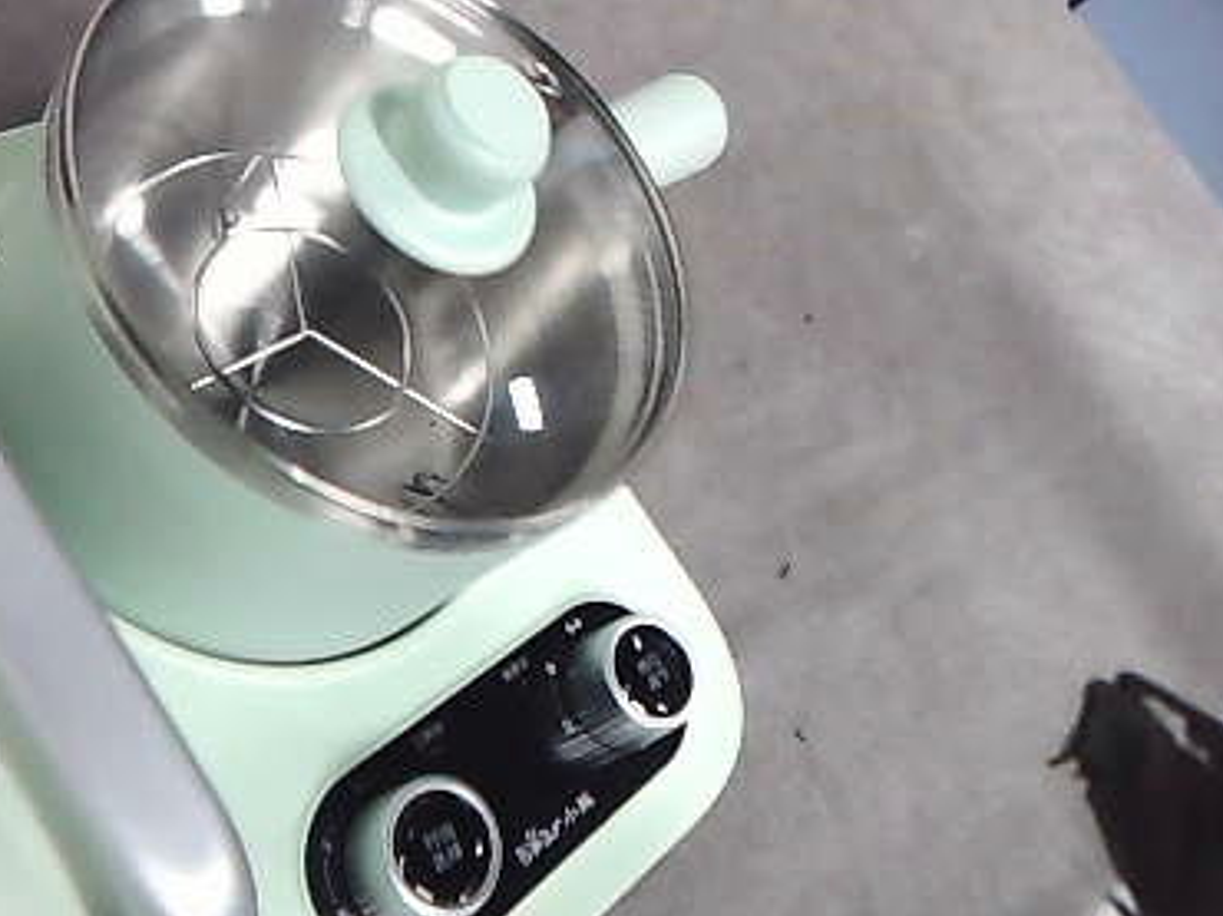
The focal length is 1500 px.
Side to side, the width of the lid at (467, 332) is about 15 centimetres.
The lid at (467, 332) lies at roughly 37 centimetres from the camera.
